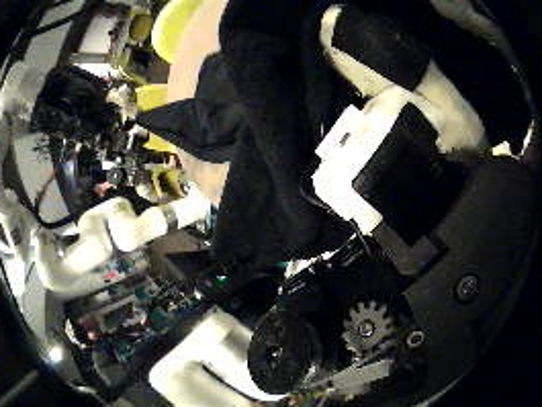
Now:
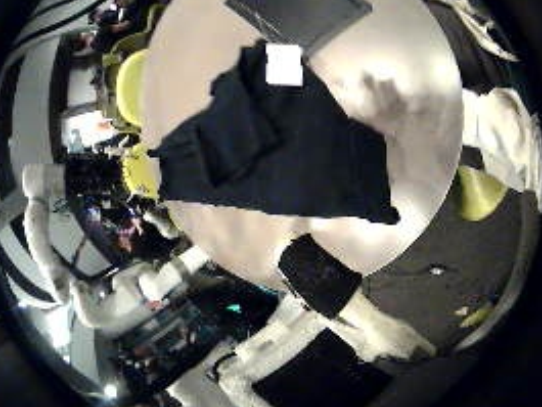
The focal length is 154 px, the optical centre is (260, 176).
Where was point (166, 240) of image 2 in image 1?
[145, 200]
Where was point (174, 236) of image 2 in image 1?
[153, 200]
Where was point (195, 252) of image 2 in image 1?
[190, 202]
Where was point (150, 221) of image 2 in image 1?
[131, 179]
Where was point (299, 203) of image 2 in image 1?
moved
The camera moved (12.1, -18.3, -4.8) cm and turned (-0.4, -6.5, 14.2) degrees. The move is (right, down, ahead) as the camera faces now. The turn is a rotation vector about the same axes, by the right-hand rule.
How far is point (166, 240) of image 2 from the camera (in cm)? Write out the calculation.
Same point in image 1: (145, 200)
Lens distortion: too large to triangulate
Estimated depth ≈ 147.3 cm
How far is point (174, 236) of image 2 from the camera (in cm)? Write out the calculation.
Same point in image 1: (153, 200)
Lens distortion: too large to triangulate
Estimated depth ≈ 149.9 cm
